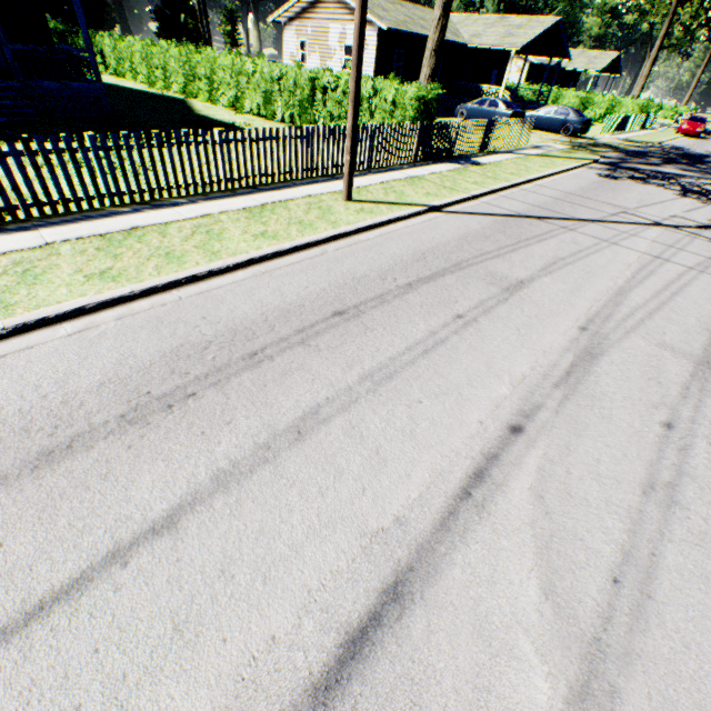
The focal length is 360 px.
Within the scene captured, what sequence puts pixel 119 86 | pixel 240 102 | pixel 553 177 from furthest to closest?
1. pixel 119 86
2. pixel 240 102
3. pixel 553 177

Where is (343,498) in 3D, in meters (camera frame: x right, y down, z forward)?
(-0.10, 1.17, 2.91)

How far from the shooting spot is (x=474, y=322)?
5.15 m

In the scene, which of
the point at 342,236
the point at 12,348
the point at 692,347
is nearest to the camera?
the point at 12,348

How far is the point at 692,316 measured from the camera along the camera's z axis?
5.95 meters

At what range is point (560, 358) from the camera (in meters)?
4.66

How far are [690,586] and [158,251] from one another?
7264mm

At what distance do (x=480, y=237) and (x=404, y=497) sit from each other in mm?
6678

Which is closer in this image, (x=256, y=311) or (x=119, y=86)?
(x=256, y=311)

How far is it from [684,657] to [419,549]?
1.75 m

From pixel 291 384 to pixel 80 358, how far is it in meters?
2.33

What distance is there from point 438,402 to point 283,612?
2360 millimetres

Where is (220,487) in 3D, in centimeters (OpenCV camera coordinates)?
(-110, 107, 289)

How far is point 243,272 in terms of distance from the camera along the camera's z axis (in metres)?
5.69

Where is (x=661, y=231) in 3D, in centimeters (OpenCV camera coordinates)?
(817, -330, 948)

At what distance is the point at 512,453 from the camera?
340 cm

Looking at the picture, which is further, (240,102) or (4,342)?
(240,102)

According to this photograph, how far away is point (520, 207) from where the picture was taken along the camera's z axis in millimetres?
10062

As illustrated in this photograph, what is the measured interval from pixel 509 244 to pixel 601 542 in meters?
6.38

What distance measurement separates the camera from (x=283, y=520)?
2.73 m

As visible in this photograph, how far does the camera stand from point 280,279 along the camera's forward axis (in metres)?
5.63

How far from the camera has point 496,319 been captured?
17.3 ft

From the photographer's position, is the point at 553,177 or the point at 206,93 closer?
the point at 553,177
